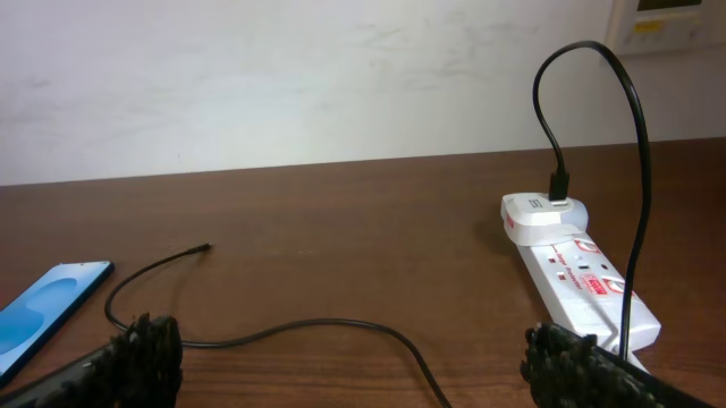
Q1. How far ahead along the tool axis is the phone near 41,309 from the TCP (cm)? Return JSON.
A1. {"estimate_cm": 20.8}

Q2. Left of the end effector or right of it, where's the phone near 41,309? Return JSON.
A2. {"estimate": "left"}

